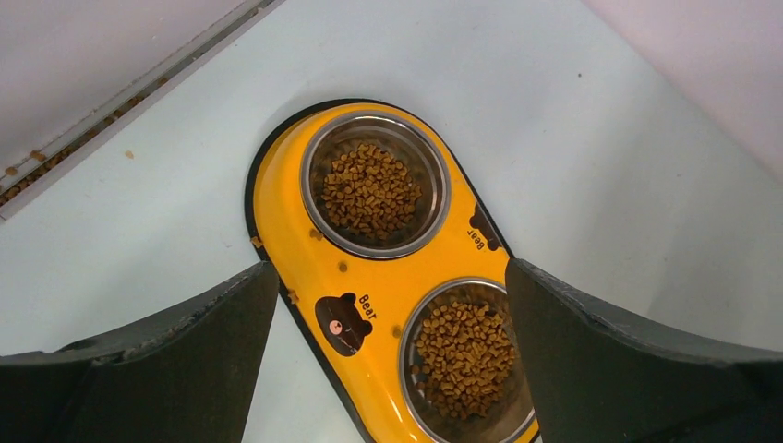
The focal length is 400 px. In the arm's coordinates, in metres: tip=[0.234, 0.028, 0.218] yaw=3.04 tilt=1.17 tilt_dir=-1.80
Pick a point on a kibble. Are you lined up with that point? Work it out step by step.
Kibble: pixel (370, 196)
Where the gripper would land, going straight down: (328, 306)
Offset right in the picture ≈ 0.037 m
Offset up in the picture ≈ 0.101 m
Picture right, in the arm's axes = (cos(yaw), sin(yaw)) = (cos(3.04), sin(3.04)) = (-0.995, 0.101)
Picture up, in the arm's axes = (-sin(yaw), cos(yaw)) = (-0.101, -0.995)
Move = offset right · picture right + offset up · picture up = 0.037 · (-0.995, 0.101) + 0.101 · (-0.101, -0.995) = (-0.047, -0.097) m
Target = tip + move = (0.234, 0.028) + (-0.047, -0.097) = (0.187, -0.069) m
Distance to move = √((-0.047)² + (-0.097)²) = 0.108 m
Lined up (within 0.02 m)? 0.108 ≥ 0.02, so no
